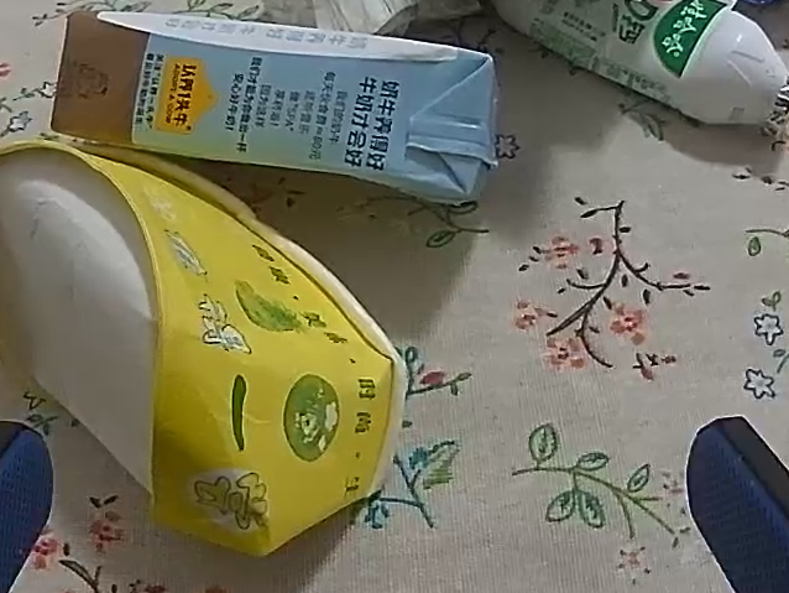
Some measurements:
<question>Picture this frame reflected across its horizontal center line. On which side of the white bottle seen at column 691, row 52, left or right, does the crushed yellow cup land?</question>
<answer>left</answer>
<question>If the camera pans left, does the crushed yellow cup leave the frame later or earlier than whatever is at the centre right now?</question>
<answer>later</answer>
<question>Subtracting the camera distance of the crushed yellow cup from that of the white bottle seen at column 691, row 52, is the result positive or negative?</question>
<answer>positive</answer>
<question>Would cropping away the left half of the photo leave the white bottle seen at column 691, row 52 in it?</question>
<answer>yes</answer>
